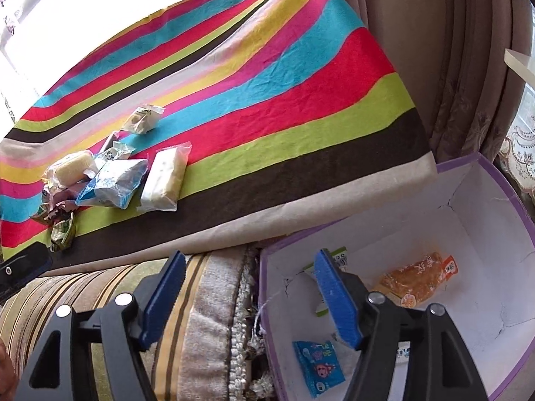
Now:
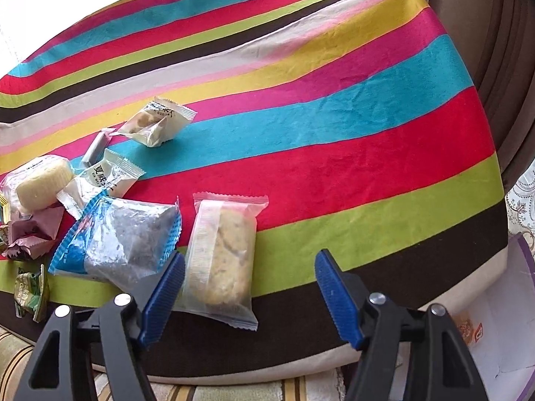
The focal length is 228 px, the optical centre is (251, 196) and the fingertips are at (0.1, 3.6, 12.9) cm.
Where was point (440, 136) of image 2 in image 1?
[338, 77]
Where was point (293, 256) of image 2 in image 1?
[206, 173]
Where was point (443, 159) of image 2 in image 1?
[342, 94]
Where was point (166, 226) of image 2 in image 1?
[140, 169]
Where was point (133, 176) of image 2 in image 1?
[128, 152]
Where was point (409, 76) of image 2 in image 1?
[311, 41]
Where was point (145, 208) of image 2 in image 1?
[129, 161]
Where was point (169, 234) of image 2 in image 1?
[141, 173]
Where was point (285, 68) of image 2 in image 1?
[229, 65]
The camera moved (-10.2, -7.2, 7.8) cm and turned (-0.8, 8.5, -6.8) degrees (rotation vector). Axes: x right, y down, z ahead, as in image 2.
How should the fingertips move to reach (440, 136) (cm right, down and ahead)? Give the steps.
Match in image 1: (338, 77)
Lens distortion: too large to triangulate
Estimated depth ≈ 15.9 cm
Right of the camera ≈ 18.6 cm
Down from the camera ≈ -5.9 cm
From the fingertips = (right, down, depth) − fingertips = (18.6, -5.9, 15.9) − (0.1, 3.6, 12.9) = (18.5, -9.5, 3.0) cm
Would closing now pinch that exact spot? no
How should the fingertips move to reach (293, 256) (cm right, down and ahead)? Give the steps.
Match in image 1: (206, 173)
Lens distortion: small
Corrected for the turn = (206, 173) rotated by (0.8, -8.5, 6.8) degrees = (173, 161)
Disparity in x = 173 − 293 = -120 px
Pixels from centre = 173 − 251 = -78 px
Depth = (focal length × move right − pixels from centre × move ahead) / disparity = (228 × (-10.2) − (-78) × 7.8) / (-120) = (-2325.6 − (-608.4)) / (-120) = -1717.2 / (-120) = 14.3 cm
Right of the camera ≈ 2.8 cm
Down from the camera ≈ 3.9 cm
From the fingertips = (right, down, depth) − fingertips = (2.8, 3.9, 14.3) − (0.1, 3.6, 12.9) = (2.7, 0.3, 1.4) cm
Would closing now pinch that exact spot? maybe
